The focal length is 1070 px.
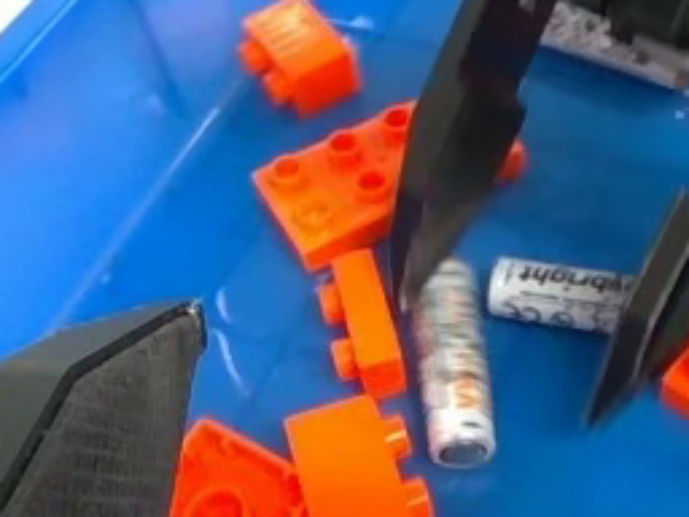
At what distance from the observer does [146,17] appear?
0.846 ft

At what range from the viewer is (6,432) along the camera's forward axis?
0.244ft

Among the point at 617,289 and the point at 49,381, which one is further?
the point at 617,289

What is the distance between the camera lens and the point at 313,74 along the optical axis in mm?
276

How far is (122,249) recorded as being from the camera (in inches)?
10.42

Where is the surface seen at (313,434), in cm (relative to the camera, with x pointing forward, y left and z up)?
(20.8, 0.6, -3.4)

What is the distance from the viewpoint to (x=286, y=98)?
28.3cm

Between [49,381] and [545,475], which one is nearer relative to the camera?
[49,381]

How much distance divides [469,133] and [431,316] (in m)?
0.04

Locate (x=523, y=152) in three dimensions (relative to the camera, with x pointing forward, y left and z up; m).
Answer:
(0.263, -0.045, 0.027)

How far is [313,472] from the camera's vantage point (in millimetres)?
204

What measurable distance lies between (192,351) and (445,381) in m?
0.12

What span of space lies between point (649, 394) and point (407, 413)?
51mm

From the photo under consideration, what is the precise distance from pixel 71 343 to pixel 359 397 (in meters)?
0.13

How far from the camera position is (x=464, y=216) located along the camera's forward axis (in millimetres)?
231

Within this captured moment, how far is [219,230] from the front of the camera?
26.5 cm

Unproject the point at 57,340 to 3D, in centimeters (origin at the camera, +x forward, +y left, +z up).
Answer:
(9.0, 2.3, -0.7)

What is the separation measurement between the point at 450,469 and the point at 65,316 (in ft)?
0.32

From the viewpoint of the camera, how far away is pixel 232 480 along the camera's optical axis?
0.691 ft

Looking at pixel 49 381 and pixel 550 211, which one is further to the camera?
pixel 550 211

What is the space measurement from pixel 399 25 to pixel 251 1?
0.04 m
